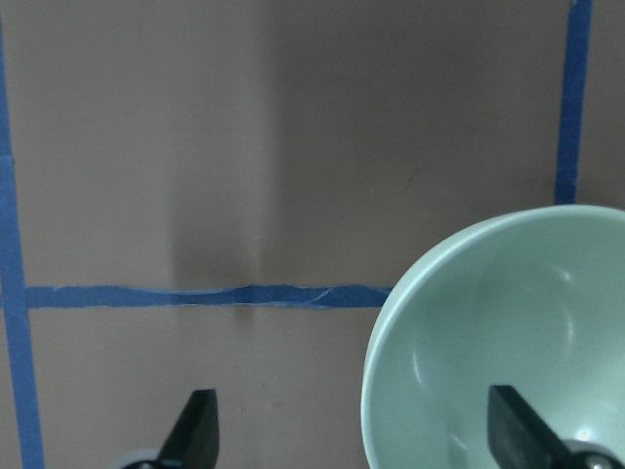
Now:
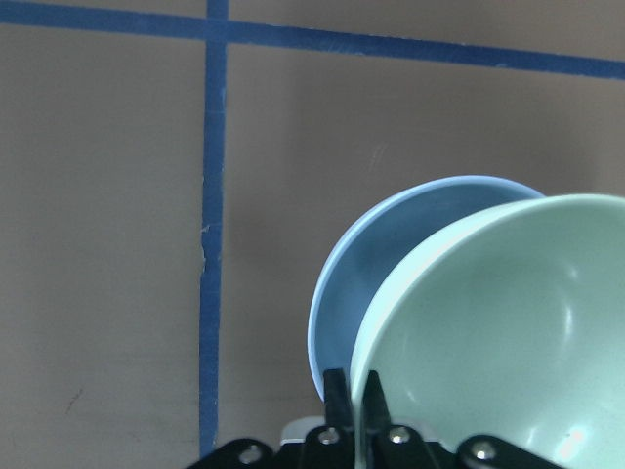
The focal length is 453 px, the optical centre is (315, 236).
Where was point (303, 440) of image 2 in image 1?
on the gripper
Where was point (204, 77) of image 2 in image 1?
out of view
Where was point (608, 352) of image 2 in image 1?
out of view
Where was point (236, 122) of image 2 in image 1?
out of view
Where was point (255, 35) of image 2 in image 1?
out of view
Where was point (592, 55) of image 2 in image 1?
out of view
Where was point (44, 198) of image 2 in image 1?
out of view
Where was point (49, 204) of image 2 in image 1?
out of view
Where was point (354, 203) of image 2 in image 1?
out of view
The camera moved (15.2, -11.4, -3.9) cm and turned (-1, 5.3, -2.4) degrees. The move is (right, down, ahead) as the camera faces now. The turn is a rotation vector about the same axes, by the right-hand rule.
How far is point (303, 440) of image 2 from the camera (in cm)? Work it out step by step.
Match in image 1: it moves with the camera, so can't triangulate
Depth by eye ≈ 11.4 cm
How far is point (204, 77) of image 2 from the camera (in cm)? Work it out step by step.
Match in image 1: out of view, so can't triangulate
Depth by eye ≈ 21.4 cm
